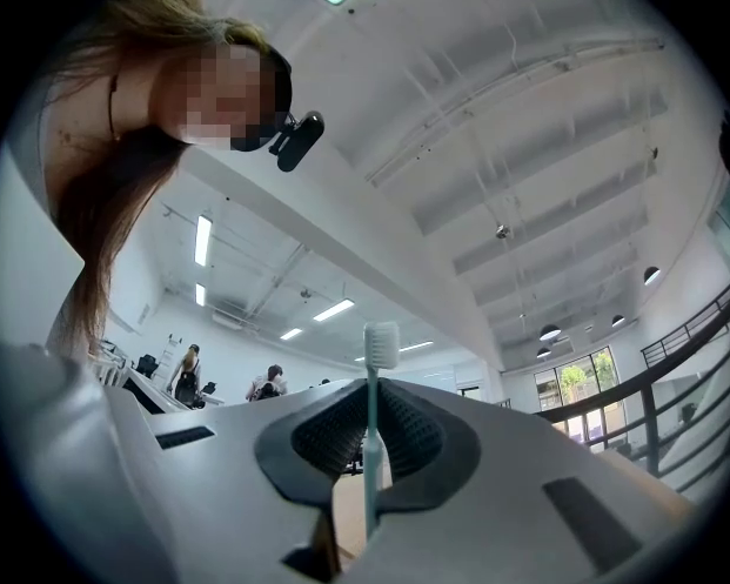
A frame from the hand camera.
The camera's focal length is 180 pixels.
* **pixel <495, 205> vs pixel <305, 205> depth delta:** 1.1 meters
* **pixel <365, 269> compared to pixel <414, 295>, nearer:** Pixel <365, 269>
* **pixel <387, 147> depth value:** 1.7 meters
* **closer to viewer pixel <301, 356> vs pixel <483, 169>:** Pixel <483, 169>
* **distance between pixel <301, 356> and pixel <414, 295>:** 6.2 meters
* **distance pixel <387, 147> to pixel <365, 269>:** 1.5 meters
